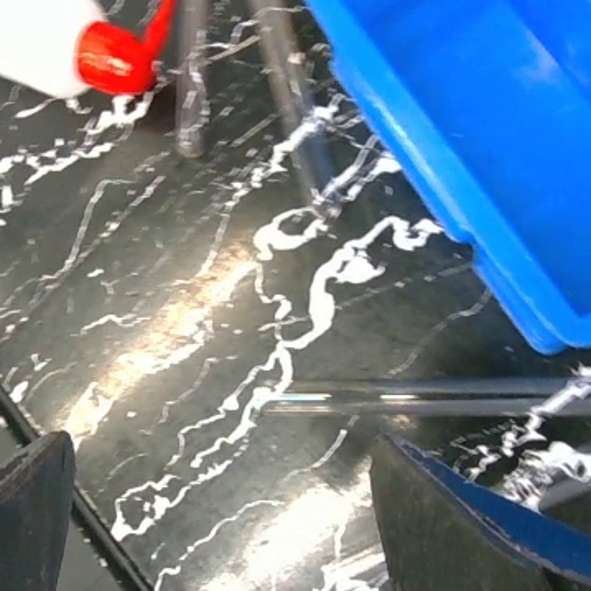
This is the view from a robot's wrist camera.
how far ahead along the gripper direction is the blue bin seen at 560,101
0.211m
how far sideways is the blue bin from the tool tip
Right 0.162m
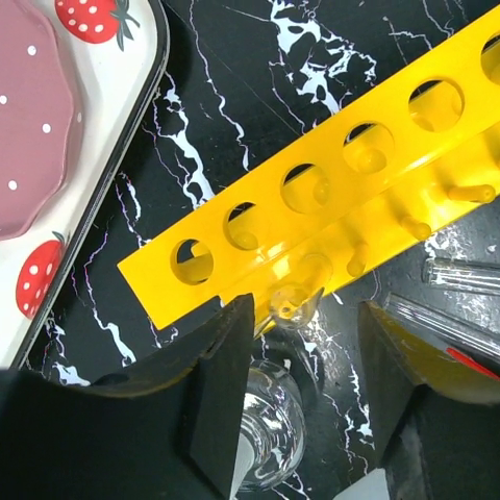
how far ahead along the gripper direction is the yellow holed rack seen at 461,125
0.062m
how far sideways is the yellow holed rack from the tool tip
Right 0.062m
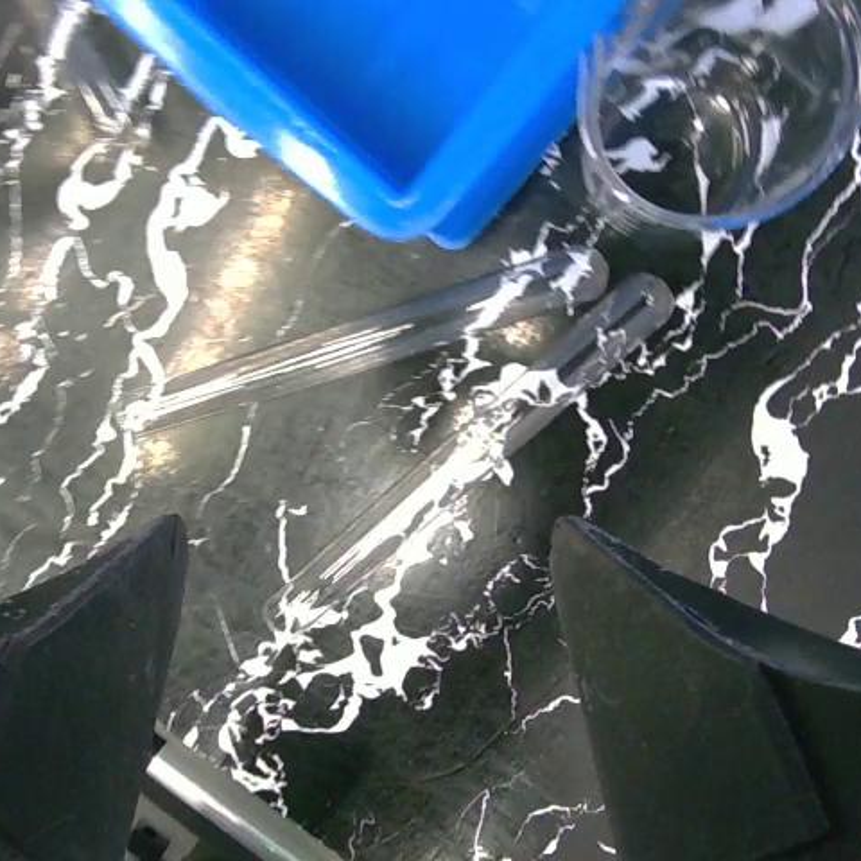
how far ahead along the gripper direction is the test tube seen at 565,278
0.107m
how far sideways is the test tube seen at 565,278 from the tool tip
Right 0.065m
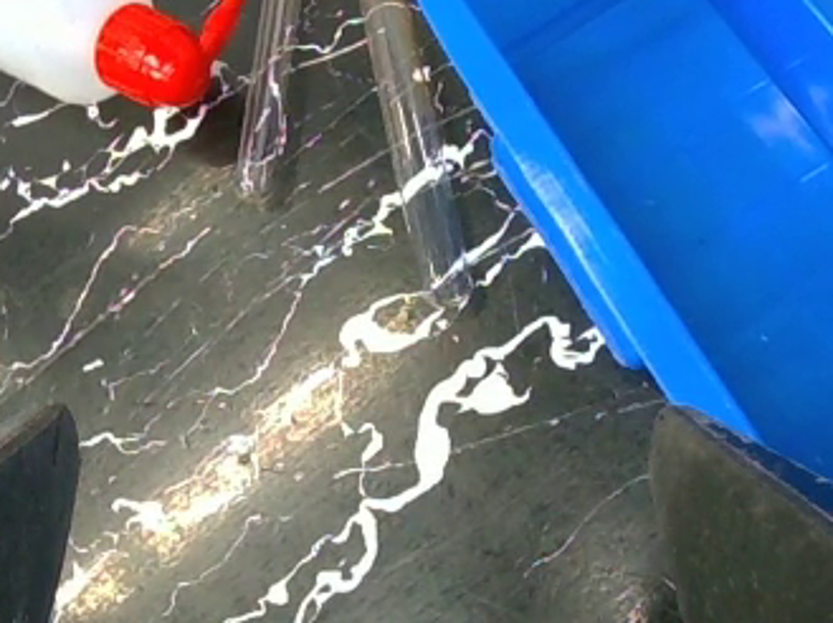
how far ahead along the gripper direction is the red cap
0.217m
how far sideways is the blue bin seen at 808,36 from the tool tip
Right 0.126m
